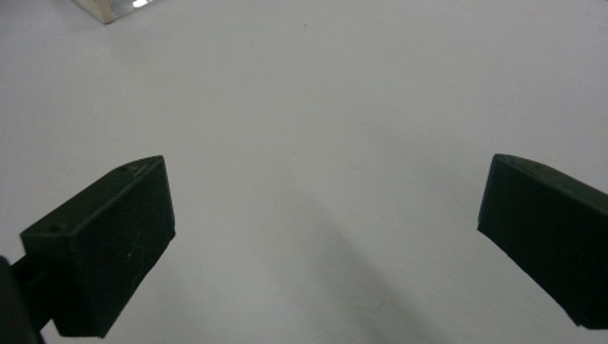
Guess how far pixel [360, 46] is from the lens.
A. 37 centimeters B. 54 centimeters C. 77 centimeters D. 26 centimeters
D
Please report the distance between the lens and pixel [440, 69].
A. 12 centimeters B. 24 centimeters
B
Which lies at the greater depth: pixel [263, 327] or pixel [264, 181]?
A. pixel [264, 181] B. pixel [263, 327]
A
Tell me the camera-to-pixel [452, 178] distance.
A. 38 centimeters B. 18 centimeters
B
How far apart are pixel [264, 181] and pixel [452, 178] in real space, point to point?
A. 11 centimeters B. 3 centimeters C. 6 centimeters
A
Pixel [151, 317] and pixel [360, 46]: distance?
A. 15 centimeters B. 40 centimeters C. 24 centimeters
C
